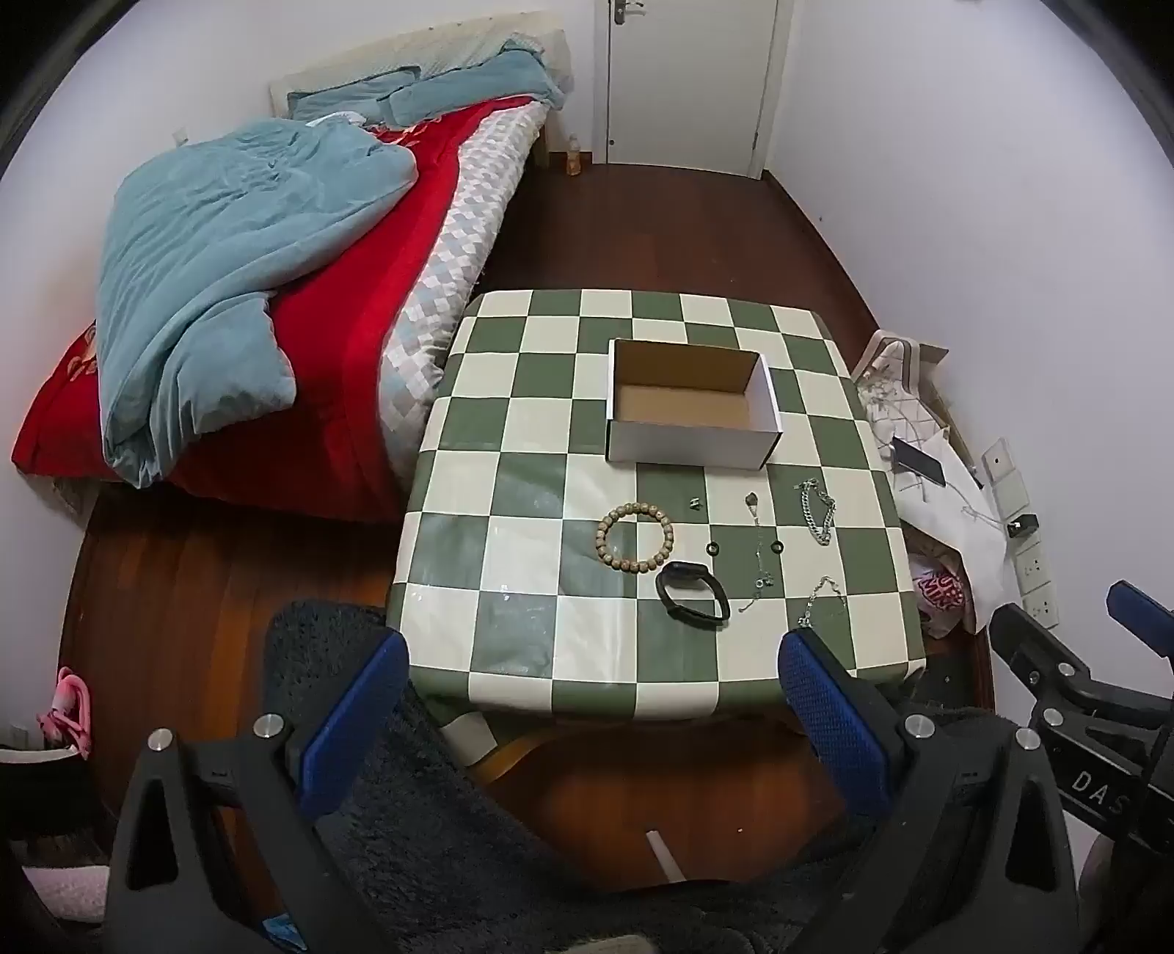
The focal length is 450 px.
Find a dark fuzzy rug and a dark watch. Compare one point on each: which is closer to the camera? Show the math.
Dark fuzzy rug: at (446, 869), depth ~ 25.2 cm
Dark watch: at (674, 571), depth ~ 40.8 cm
Comparison: 25.2 < 40.8
Closer to the camera: dark fuzzy rug
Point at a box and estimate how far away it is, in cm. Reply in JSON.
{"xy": [698, 405], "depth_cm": 53.6}
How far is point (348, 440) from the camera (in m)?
0.581
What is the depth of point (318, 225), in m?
0.590
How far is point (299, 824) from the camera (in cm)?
4.1
